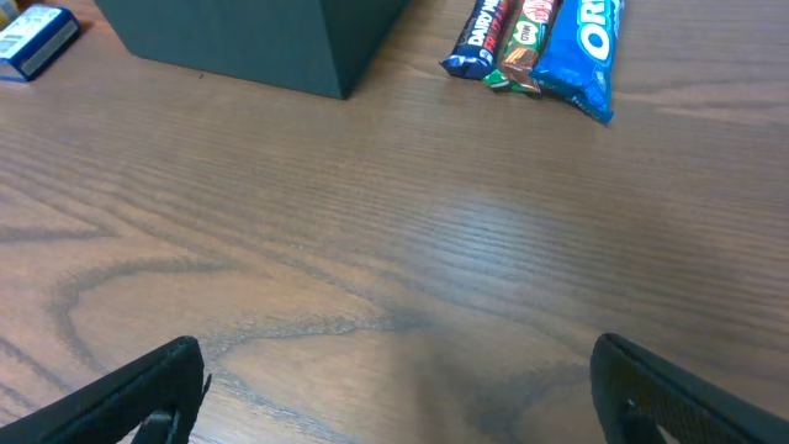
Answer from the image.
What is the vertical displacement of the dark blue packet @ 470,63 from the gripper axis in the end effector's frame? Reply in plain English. The dark blue packet @ 470,63 is 55mm up.
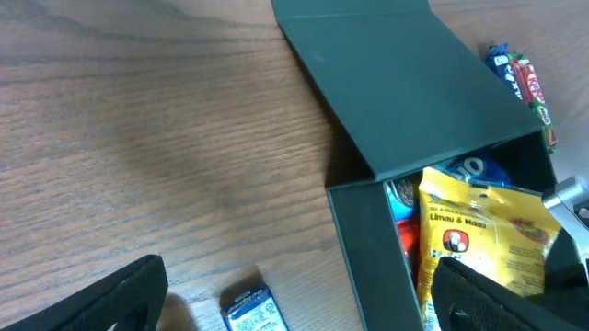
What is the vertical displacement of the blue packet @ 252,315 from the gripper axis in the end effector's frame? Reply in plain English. The blue packet @ 252,315 is 123mm down.
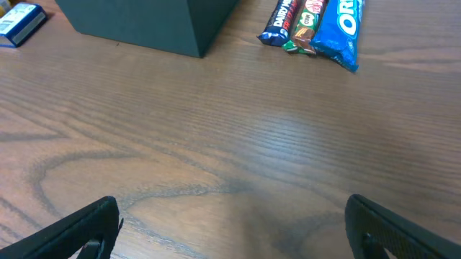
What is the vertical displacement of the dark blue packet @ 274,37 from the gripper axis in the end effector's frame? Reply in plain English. The dark blue packet @ 274,37 is 55mm up.
